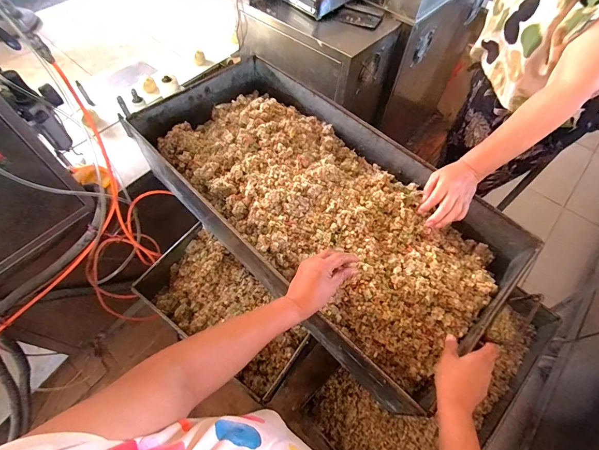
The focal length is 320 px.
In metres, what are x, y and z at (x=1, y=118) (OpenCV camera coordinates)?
(-0.616, -0.219, 0.641)

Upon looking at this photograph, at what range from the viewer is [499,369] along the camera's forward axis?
1.082 metres

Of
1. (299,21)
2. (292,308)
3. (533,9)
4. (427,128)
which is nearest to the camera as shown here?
(292,308)

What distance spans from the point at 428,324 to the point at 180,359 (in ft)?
1.480

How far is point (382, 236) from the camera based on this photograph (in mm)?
677

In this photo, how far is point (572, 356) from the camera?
118.1cm

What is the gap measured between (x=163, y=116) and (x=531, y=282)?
1.909 m

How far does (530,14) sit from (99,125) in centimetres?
120.1

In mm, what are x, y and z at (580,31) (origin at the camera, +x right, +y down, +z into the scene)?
(479, -331, 548)

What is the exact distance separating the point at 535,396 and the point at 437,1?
4.733 feet

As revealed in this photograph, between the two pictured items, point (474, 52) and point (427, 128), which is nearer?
point (474, 52)

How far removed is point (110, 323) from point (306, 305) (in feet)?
4.035

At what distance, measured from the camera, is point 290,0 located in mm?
1036

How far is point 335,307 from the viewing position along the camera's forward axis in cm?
59.6

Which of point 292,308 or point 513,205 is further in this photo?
point 513,205

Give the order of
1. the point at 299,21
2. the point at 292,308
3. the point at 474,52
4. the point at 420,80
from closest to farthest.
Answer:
the point at 292,308 < the point at 474,52 < the point at 299,21 < the point at 420,80

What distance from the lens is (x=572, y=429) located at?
0.978 metres

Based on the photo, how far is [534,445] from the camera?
1069mm

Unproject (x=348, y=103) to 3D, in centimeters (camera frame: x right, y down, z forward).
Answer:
(16.4, -41.0, 107.2)

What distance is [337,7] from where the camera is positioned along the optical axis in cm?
100.4

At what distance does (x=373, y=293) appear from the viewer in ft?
1.948

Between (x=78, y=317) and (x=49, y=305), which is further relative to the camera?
(x=78, y=317)

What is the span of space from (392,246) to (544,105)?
370 mm
